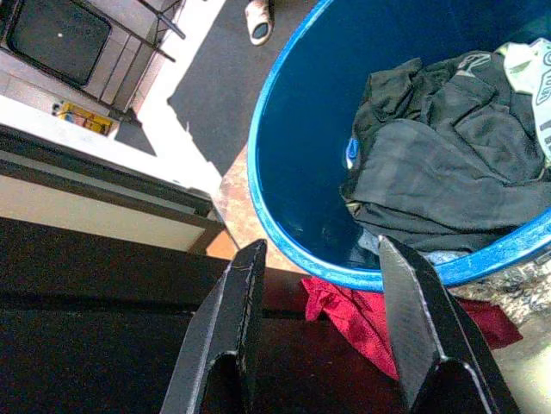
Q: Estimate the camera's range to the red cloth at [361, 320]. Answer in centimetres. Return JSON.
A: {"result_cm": 42.7}
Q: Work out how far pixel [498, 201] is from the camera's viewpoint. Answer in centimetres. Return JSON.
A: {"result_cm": 26.9}
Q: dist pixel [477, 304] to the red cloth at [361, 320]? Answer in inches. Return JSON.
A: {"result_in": 6.1}
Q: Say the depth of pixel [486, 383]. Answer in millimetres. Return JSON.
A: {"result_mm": 62}
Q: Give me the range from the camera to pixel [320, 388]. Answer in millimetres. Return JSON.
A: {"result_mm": 342}
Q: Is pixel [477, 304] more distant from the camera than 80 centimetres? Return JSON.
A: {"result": false}
